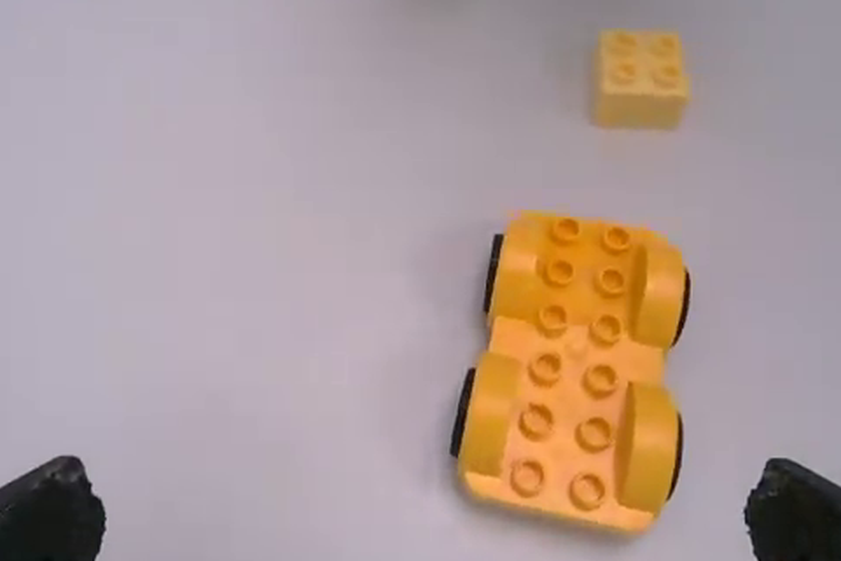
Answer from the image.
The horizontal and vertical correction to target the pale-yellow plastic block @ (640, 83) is 8.4cm to the right and 1.6cm up.
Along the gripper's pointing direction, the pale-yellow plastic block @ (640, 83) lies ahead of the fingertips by 18.9cm.
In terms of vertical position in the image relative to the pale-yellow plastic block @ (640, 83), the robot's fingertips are further down.
